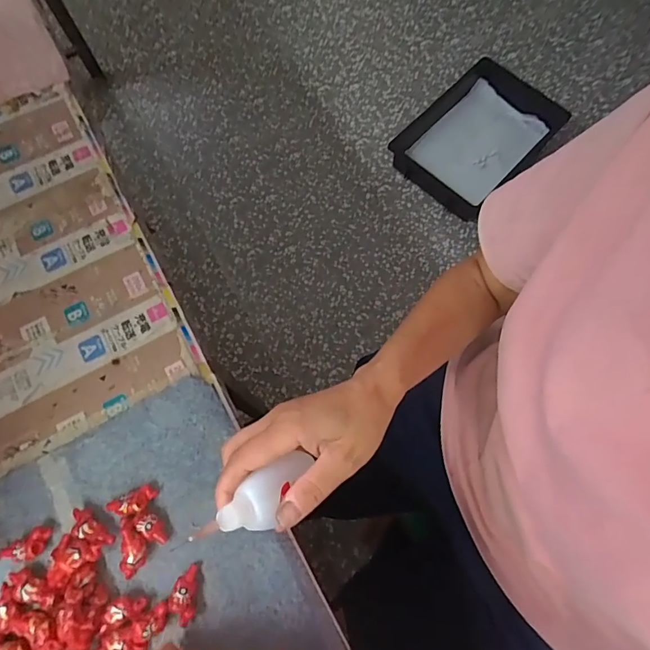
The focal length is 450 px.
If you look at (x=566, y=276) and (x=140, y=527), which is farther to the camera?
(x=140, y=527)

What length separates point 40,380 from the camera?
0.379 metres

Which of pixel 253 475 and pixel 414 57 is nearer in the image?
pixel 253 475

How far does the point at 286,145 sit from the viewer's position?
1277mm

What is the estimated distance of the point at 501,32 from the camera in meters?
1.344

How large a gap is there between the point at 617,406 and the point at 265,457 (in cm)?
22.0

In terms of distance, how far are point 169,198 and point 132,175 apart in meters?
0.131

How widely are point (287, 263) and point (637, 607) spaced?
3.340ft

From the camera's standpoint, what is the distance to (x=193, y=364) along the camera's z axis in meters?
0.384

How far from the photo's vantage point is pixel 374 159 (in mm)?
1259

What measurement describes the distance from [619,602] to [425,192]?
1105mm

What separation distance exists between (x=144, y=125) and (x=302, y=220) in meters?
0.555

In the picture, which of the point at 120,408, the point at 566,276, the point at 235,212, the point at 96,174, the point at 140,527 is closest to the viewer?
the point at 566,276

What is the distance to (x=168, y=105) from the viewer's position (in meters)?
1.324

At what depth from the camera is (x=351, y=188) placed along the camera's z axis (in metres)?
1.235

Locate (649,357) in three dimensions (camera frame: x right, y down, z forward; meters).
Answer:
(0.185, 0.019, 0.255)

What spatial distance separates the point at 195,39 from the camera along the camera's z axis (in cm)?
142.0

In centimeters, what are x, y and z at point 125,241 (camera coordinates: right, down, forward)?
(-18.7, -7.8, 41.8)

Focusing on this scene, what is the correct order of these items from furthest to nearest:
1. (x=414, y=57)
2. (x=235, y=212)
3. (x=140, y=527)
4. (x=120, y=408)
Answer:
(x=414, y=57) > (x=235, y=212) > (x=120, y=408) > (x=140, y=527)

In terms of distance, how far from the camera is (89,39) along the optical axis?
1.376 meters

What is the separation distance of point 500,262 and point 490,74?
1143 mm

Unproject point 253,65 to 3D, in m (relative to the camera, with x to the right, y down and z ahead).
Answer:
(-0.217, -0.786, 1.353)
